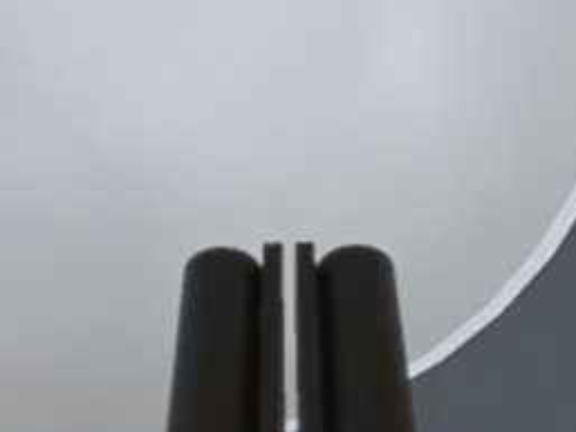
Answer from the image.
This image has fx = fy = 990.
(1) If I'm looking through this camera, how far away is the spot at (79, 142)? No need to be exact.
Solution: Approximately 19 centimeters.
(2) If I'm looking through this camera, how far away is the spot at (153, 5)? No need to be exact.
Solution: Approximately 17 centimeters.
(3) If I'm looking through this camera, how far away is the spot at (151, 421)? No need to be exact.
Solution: Approximately 19 centimeters.
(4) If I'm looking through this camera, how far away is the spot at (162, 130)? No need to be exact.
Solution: Approximately 19 centimeters.
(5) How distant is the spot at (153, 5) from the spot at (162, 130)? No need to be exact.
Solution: Approximately 3 centimeters.
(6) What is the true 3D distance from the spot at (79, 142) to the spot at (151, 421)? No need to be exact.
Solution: Approximately 5 centimeters.
